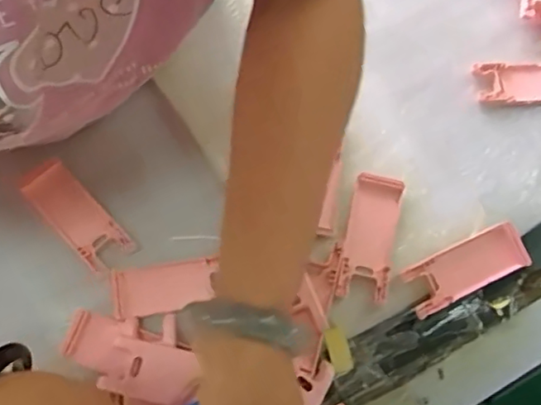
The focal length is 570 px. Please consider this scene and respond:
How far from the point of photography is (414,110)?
509 millimetres

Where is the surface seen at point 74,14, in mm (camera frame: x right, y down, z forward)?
(-94, -90, 269)

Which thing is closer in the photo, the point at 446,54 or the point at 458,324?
the point at 458,324

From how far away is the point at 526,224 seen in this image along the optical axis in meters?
0.476

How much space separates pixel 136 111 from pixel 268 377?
297mm

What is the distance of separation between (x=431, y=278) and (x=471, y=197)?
0.268 ft

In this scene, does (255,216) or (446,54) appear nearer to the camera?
(255,216)

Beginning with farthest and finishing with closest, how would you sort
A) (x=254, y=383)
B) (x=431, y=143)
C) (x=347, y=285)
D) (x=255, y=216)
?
1. (x=431, y=143)
2. (x=347, y=285)
3. (x=255, y=216)
4. (x=254, y=383)

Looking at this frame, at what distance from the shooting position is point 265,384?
270mm

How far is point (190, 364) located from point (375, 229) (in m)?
0.178

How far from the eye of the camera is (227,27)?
49.8 centimetres

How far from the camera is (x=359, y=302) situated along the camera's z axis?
43.4cm

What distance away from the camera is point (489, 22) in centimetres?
54.5

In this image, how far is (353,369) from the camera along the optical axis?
43.4 cm

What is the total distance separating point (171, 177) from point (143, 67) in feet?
0.499

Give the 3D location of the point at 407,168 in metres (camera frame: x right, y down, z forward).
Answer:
(0.115, -0.029, 0.485)

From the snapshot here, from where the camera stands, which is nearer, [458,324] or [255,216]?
[255,216]

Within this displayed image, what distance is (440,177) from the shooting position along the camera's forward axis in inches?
19.04

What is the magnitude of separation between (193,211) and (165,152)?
0.060 metres

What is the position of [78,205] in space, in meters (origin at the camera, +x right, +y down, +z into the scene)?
(-0.157, 0.003, 0.454)

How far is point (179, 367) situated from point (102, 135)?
20.9cm

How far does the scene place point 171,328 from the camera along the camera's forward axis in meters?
0.419

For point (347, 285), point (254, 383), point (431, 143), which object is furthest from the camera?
point (431, 143)
